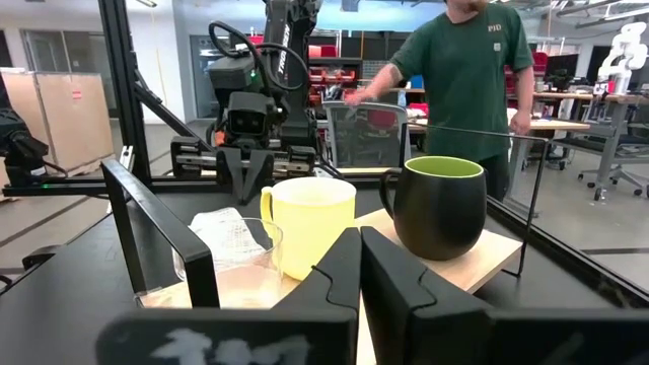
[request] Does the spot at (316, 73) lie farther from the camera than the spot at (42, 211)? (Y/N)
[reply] N
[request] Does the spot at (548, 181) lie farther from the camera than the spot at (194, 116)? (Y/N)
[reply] N
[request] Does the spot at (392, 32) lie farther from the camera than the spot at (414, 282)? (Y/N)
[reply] Y
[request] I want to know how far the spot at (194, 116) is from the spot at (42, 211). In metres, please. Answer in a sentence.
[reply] It's about 2.66 m.
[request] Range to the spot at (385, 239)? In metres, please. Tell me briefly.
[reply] 0.09 m.
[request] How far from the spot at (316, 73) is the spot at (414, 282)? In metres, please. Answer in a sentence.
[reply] I get 2.14 m.
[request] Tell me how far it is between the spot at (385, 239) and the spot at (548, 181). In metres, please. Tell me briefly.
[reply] Looks like 3.89 m.
